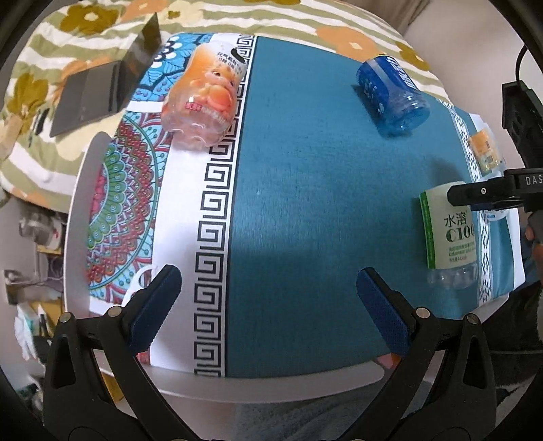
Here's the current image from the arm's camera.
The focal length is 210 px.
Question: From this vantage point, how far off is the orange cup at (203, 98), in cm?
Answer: Approximately 12.4cm

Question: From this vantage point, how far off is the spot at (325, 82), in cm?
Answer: Approximately 22.0cm

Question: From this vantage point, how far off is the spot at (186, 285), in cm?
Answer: Approximately 14.9cm

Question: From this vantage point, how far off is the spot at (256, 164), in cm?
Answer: Approximately 18.1cm

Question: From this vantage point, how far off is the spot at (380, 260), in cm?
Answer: Approximately 17.9cm

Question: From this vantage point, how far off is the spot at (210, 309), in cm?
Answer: Approximately 14.7cm

